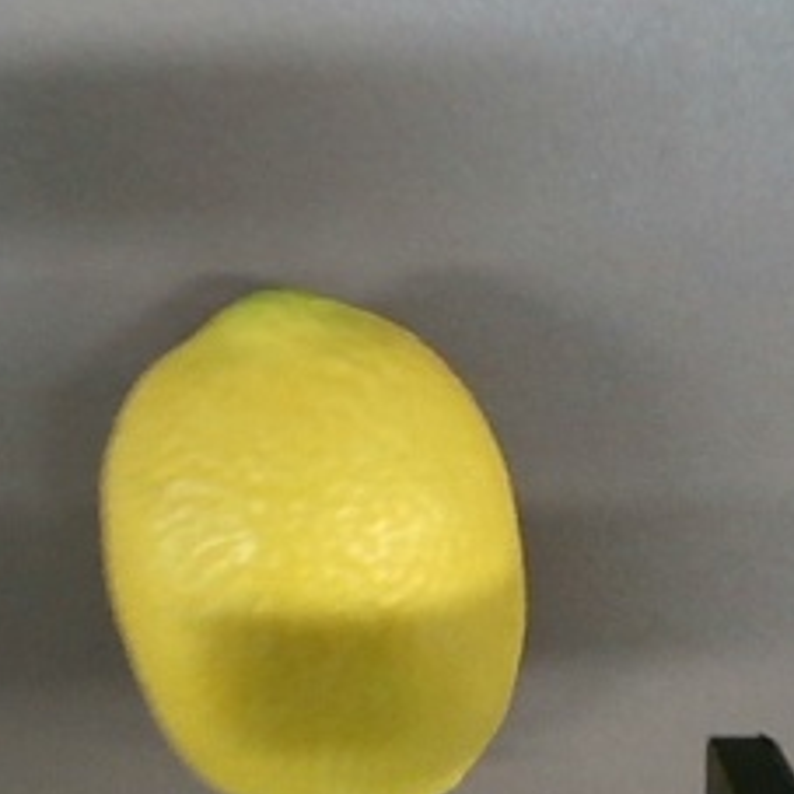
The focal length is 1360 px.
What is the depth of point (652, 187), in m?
0.24
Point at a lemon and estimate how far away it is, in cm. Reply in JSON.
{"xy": [309, 505], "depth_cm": 20.1}
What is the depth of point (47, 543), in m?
0.25
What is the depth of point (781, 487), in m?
0.24
